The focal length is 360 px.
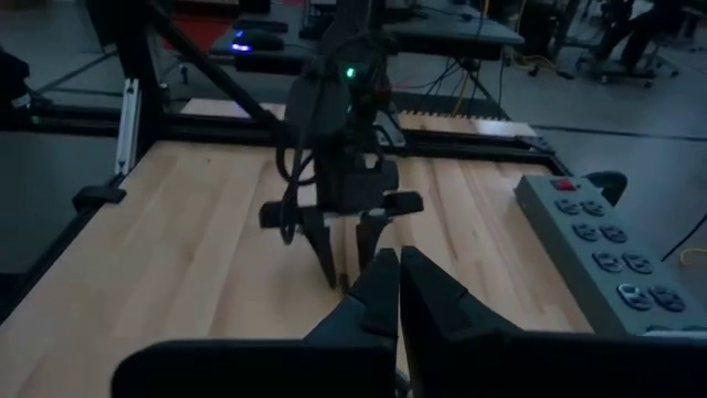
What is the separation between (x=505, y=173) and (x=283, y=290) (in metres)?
0.453

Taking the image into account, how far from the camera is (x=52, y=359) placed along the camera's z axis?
31.9cm

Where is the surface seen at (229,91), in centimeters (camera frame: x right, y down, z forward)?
(-20.8, -17.8, 58.3)

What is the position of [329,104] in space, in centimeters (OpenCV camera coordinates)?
(-2.5, -9.1, 33.9)

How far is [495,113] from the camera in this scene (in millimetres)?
2977

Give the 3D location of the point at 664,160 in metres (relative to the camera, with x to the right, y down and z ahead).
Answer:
(2.209, -0.285, 2.544)

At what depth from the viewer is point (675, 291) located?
15.80 inches

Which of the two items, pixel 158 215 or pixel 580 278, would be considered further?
pixel 158 215

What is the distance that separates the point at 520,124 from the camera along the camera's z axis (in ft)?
2.615

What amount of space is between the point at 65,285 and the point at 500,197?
594mm

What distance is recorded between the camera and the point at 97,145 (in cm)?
66.7

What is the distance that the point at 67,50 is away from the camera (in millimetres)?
3137

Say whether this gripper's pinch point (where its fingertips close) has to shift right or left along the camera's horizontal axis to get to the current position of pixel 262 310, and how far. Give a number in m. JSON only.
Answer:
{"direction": "left", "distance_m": 0.111}

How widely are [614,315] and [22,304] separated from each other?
60.8 cm

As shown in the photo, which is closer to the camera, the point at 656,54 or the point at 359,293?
the point at 359,293

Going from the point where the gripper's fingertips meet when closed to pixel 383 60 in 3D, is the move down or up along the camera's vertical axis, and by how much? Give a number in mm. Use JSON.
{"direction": "up", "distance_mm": 179}

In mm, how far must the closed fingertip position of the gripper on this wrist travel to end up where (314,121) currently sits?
248

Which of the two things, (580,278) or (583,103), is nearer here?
(580,278)

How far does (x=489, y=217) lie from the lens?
0.541 meters

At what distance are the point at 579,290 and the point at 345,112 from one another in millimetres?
346

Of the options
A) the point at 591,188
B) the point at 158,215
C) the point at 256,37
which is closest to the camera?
the point at 158,215

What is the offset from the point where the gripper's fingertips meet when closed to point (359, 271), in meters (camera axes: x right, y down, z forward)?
(-0.007, 0.067, 0.326)

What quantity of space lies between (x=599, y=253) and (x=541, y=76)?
4067 mm

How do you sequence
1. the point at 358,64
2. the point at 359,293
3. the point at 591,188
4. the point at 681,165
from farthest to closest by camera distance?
the point at 681,165, the point at 591,188, the point at 358,64, the point at 359,293

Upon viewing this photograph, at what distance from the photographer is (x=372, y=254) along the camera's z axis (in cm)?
42.2

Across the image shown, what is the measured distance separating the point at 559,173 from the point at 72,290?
73.4 centimetres

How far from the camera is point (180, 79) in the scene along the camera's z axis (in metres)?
2.632
